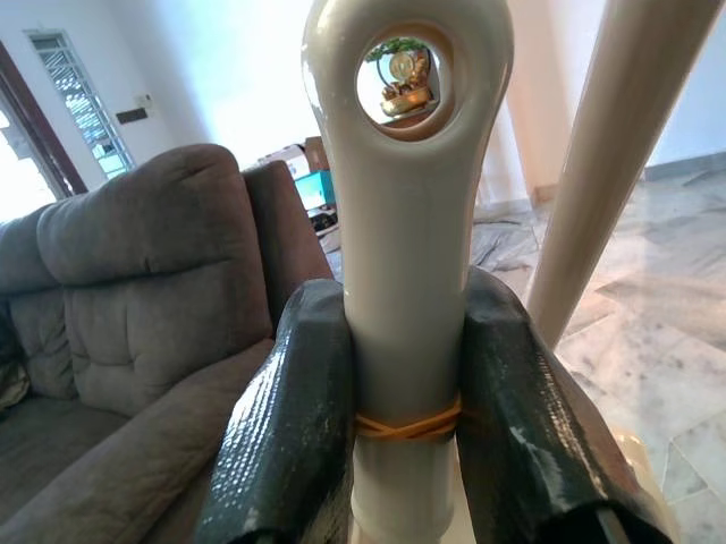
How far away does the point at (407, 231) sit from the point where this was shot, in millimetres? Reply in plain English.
The camera sees the point at (407, 231) at a depth of 66 mm.
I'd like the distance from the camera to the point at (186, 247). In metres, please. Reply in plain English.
The point at (186, 247) sits 0.844 m from the camera.
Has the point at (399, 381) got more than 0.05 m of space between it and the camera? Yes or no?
Yes.
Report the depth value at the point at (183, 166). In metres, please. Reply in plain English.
The range from the camera to the point at (183, 166) is 0.845 m.
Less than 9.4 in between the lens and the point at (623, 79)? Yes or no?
Yes.
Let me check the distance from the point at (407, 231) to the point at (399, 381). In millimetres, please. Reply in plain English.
The point at (399, 381) lies at a distance from the point at (407, 231) of about 26 mm.
